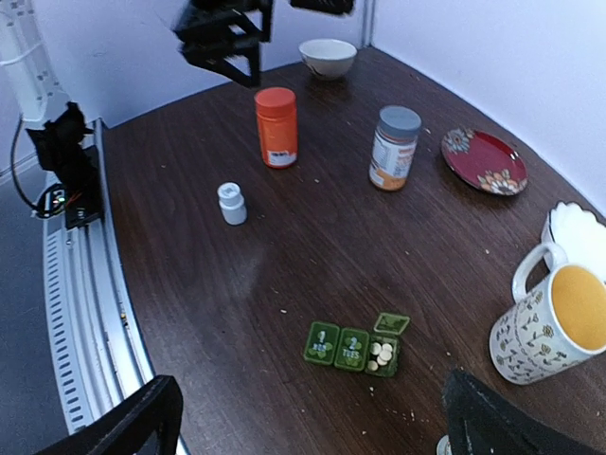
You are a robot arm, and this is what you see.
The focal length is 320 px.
Input: If the gripper slid straight sideways into the small white bottle at (x=232, y=204), which side of the small white bottle at (x=232, y=204), as the camera sees it, would not take the hit, right or left?
Output: left
Input: If I slice the image with a vertical cut through the gripper, which piece, left or right, would not contain the small white bottle at (x=232, y=204)?
Output: right
